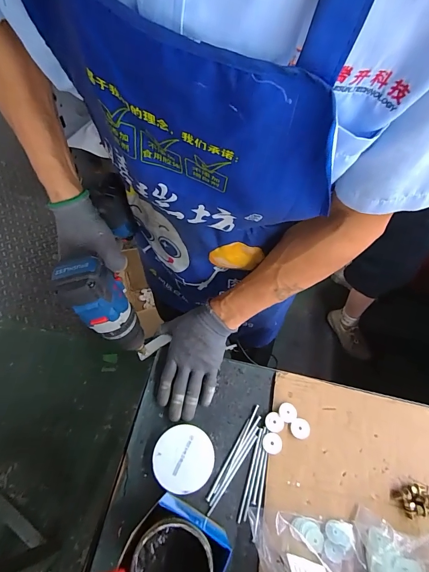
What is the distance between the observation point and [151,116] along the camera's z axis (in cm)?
23.1

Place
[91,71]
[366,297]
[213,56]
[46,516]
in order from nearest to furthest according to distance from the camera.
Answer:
[213,56] → [91,71] → [46,516] → [366,297]

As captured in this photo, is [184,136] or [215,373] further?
[215,373]

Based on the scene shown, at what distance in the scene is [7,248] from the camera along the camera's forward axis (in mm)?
1545

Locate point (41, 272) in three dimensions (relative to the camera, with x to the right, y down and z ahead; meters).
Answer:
(-0.803, -0.062, 1.480)

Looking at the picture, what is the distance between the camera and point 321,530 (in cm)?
42.4

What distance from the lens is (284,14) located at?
0.161 m

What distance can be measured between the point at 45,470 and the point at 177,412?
0.869 metres

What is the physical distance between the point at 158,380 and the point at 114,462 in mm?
795

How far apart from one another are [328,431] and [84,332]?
1106 millimetres

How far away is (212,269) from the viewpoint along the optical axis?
51.5 centimetres

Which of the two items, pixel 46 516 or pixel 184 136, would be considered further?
pixel 46 516

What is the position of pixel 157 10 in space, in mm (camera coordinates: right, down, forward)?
(-31, -148, 169)

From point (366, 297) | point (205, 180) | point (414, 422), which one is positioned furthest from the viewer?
point (366, 297)

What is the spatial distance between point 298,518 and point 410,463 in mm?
189

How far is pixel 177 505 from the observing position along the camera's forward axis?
42.3cm

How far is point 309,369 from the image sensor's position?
132.7 centimetres

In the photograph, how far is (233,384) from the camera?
0.522m

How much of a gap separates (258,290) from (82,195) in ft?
0.847

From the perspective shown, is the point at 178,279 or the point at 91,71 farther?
the point at 178,279

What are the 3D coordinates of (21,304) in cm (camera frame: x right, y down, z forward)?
(-83.9, 8.0, 138.8)

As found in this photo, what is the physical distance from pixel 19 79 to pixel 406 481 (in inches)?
27.67

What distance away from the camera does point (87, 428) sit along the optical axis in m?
1.139
